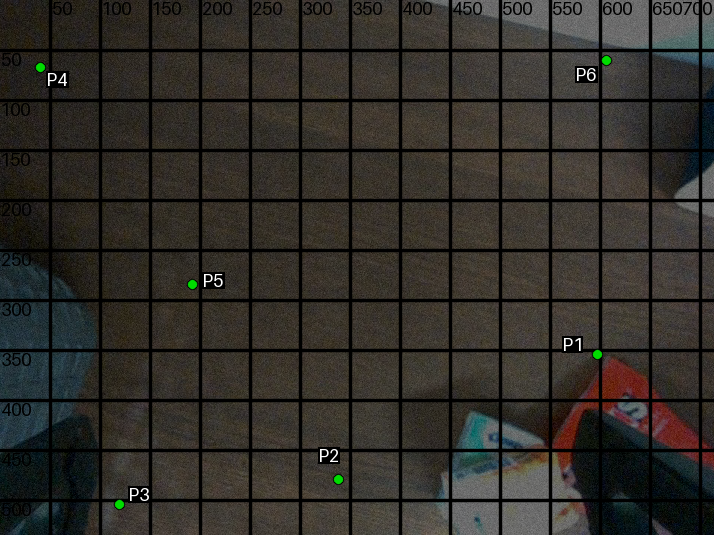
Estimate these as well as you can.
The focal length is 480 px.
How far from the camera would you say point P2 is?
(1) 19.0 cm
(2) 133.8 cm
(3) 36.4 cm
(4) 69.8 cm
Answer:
(3) 36.4 cm
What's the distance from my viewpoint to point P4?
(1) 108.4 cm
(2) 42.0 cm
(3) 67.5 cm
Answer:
(2) 42.0 cm
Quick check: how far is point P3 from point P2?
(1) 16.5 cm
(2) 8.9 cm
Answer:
(1) 16.5 cm
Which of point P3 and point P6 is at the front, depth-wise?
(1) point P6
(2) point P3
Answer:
(2) point P3
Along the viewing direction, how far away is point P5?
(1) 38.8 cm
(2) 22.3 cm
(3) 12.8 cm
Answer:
(1) 38.8 cm
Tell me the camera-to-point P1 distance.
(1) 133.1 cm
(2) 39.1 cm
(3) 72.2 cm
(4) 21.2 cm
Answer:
(2) 39.1 cm
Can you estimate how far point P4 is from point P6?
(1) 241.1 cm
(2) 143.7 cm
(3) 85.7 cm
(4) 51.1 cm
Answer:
(4) 51.1 cm
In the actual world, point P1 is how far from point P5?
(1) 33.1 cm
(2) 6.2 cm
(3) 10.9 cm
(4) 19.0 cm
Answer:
(1) 33.1 cm
